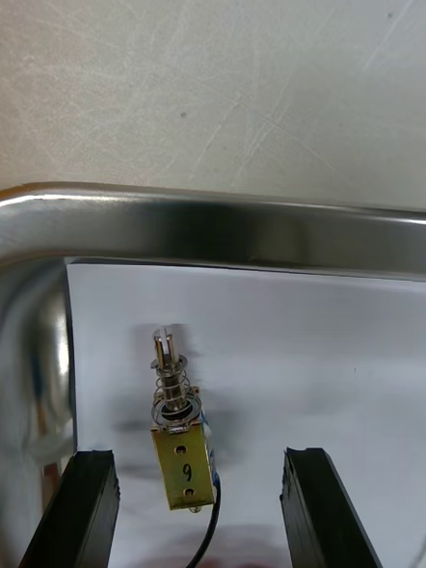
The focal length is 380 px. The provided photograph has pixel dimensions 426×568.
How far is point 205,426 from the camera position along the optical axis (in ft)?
0.352

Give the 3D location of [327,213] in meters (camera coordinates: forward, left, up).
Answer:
(0.065, -0.020, 0.012)

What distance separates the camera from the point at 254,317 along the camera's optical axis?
0.102 meters

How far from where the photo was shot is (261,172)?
9.2 centimetres

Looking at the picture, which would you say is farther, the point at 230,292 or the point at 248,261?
the point at 230,292

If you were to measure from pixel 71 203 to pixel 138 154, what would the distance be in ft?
0.107

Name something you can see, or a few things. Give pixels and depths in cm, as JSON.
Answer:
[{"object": "metal tray", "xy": [223, 223], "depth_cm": 6.4}]

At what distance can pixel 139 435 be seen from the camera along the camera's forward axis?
113 mm

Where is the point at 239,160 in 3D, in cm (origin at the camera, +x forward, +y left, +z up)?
(9.0, -0.6, 2.9)

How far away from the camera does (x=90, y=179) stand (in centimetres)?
8.9

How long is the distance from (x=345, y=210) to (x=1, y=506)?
0.359 ft

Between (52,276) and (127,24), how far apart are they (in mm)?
57

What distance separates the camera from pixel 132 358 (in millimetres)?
103

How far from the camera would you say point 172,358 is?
0.100m

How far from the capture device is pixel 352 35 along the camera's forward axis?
3.28 inches

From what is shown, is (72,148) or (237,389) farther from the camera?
(237,389)

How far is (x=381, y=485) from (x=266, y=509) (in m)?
0.041
